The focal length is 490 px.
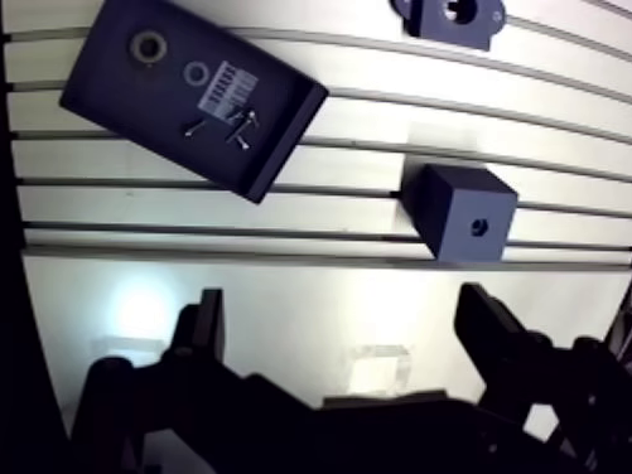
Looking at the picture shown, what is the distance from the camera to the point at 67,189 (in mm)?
441

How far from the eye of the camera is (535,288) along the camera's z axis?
22.61 inches

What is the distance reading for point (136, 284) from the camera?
49.0cm

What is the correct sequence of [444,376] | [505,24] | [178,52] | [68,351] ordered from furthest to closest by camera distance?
[444,376]
[68,351]
[505,24]
[178,52]

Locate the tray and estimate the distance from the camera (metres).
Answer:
(116, 93), 0.401 metres

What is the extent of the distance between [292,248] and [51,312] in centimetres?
28.5

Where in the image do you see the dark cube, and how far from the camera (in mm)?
[462,212], 439 mm

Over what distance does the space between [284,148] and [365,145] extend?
92mm

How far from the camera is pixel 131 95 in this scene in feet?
1.327

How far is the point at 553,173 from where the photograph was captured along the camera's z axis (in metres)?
0.516

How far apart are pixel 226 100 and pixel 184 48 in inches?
2.41

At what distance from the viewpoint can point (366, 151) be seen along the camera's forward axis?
18.63 inches

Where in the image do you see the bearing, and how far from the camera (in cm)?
(150, 47), 38.8 cm

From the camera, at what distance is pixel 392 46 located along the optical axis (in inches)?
17.14

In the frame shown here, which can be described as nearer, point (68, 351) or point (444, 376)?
point (68, 351)

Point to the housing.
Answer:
(445, 15)

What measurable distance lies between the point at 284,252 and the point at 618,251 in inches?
18.61

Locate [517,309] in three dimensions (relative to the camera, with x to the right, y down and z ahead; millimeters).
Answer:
(263, 92, 584)

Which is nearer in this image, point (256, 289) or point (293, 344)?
point (256, 289)

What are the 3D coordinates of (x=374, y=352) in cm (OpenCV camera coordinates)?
(7.3, 14.1, 58.2)

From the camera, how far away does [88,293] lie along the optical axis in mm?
486
